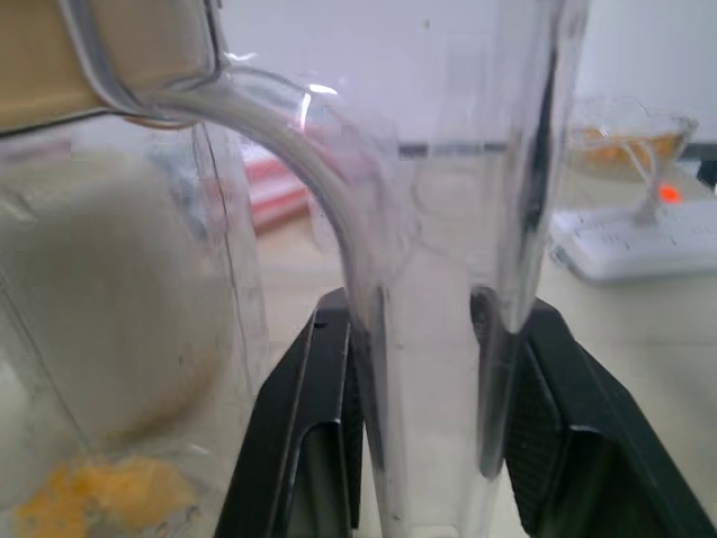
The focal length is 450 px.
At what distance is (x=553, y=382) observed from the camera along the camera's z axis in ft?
0.207

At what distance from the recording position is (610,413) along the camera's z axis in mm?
61

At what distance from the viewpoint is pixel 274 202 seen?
1.491ft

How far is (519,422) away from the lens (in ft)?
0.228

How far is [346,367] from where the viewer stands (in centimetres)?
6.6

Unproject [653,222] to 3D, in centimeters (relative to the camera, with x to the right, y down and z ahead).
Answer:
(27.8, -4.4, 41.5)

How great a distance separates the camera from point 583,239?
38.8cm

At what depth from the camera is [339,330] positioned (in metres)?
0.072

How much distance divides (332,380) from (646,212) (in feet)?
1.538

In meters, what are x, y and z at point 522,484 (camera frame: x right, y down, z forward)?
(0.026, 0.034, 0.069)

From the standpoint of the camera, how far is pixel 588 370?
0.214 feet

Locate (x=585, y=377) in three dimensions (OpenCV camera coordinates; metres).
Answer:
(0.033, 0.016, 0.064)

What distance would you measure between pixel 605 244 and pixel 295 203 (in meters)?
0.296

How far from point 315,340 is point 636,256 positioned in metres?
0.385

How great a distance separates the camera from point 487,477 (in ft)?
0.258

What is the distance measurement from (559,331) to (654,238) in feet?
1.295
